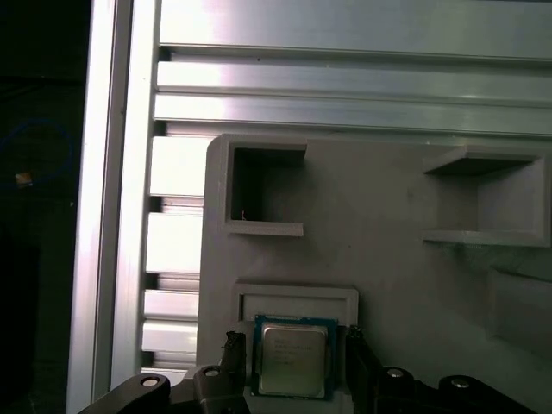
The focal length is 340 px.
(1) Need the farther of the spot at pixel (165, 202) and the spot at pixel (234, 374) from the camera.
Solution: spot at pixel (165, 202)
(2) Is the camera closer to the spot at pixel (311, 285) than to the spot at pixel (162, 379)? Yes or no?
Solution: No.
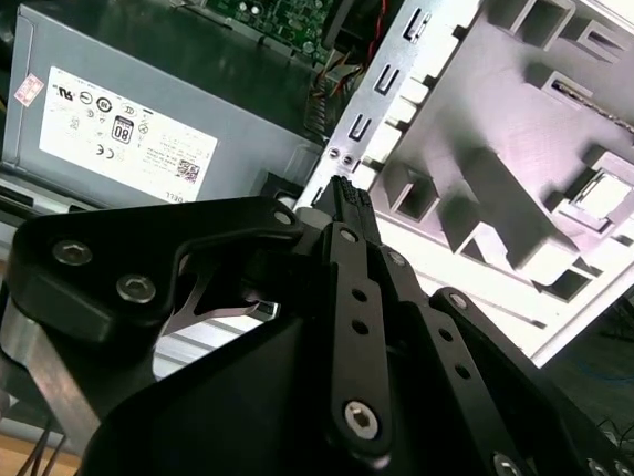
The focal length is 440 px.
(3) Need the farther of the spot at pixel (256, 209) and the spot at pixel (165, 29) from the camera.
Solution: spot at pixel (165, 29)
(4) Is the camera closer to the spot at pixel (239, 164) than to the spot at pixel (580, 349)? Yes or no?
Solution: Yes.
